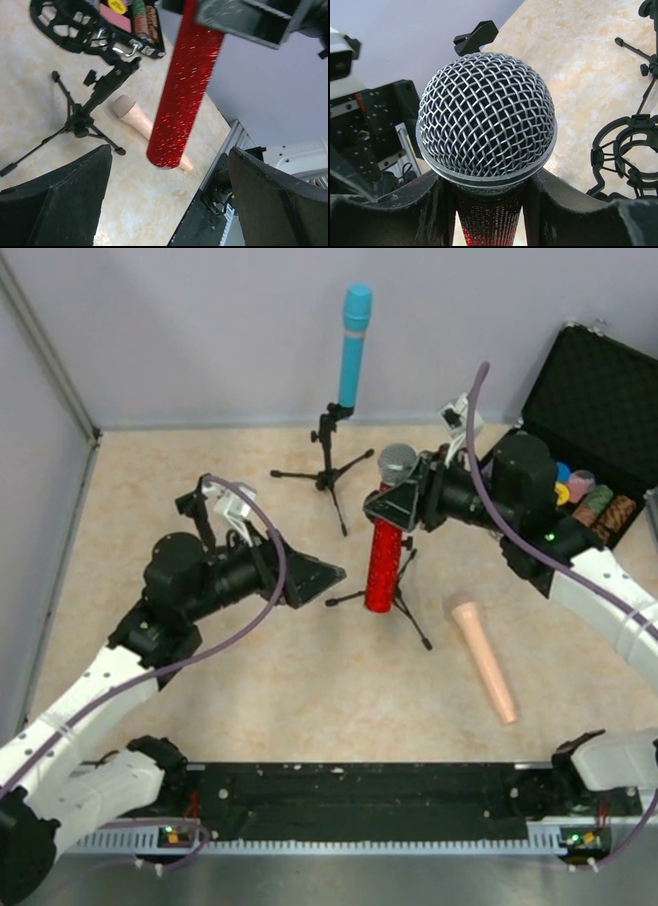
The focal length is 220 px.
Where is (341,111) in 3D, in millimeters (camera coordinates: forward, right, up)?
(226, -155, 12)

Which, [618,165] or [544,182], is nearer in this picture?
[544,182]

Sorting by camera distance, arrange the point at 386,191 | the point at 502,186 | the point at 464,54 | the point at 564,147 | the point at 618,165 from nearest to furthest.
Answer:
the point at 502,186
the point at 618,165
the point at 464,54
the point at 564,147
the point at 386,191

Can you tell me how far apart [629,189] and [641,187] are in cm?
18.0

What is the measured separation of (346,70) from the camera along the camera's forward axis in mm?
222

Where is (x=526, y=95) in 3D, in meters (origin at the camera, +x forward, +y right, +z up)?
(0.079, 0.011, 0.010)

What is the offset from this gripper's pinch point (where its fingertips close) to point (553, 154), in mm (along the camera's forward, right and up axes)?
(294, 122, -43)

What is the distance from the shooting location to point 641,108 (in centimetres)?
37.2

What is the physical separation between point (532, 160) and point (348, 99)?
0.232 meters

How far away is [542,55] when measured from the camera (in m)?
0.575

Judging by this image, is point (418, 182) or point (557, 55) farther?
point (557, 55)

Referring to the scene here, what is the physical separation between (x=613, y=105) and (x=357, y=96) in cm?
41.4

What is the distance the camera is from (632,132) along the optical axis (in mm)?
215

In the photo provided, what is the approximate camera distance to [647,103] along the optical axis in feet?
1.260

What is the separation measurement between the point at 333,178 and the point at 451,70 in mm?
193

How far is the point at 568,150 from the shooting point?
43.0 centimetres

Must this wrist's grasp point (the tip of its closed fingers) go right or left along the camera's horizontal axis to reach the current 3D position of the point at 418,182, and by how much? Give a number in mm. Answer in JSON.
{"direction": "left", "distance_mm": 30}

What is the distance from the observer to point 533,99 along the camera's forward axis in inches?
3.15

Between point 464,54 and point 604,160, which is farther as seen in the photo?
point 464,54

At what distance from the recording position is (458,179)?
80 millimetres

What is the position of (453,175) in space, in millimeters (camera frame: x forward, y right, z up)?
(80, -15, -19)

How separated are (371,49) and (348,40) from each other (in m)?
0.475

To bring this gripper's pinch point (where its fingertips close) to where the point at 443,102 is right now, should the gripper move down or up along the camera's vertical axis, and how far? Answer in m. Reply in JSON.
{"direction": "up", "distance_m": 0.029}

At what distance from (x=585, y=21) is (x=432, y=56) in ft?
1.533

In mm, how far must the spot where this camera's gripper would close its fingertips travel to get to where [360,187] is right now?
124

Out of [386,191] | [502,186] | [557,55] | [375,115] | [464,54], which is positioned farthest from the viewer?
[557,55]

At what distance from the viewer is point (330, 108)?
0.222 metres
